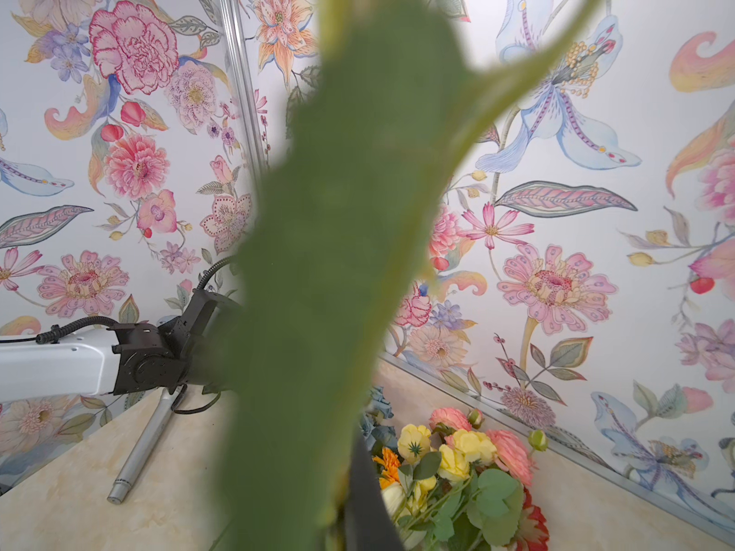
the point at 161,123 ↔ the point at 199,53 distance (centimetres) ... 17.7
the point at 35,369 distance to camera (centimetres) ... 27.3
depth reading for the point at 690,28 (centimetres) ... 35.5
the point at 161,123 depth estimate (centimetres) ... 61.9
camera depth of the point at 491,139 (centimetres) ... 49.4
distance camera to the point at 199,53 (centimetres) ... 64.6
